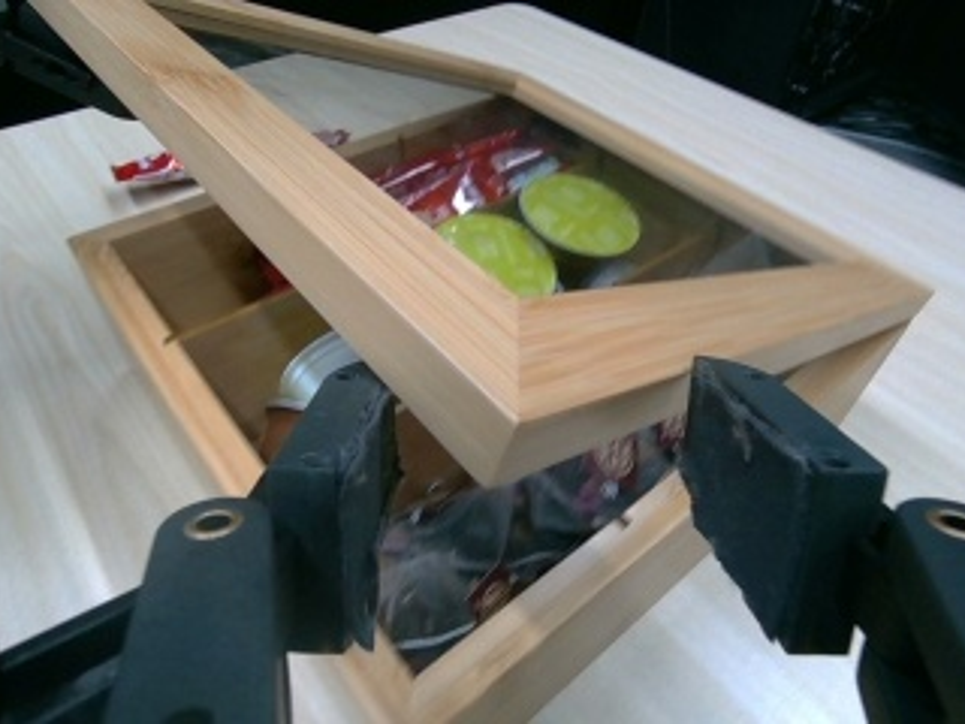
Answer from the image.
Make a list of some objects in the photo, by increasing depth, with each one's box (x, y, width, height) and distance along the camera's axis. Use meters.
red snack packet: [404, 163, 85, 63], 0.279 m
red snack packet: [112, 151, 78, 33], 0.401 m

